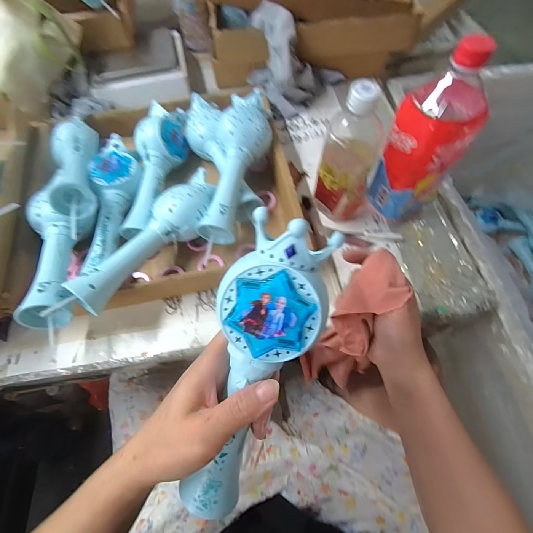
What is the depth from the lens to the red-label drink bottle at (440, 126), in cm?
36.7
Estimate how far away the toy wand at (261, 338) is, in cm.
21.4
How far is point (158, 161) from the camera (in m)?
0.415
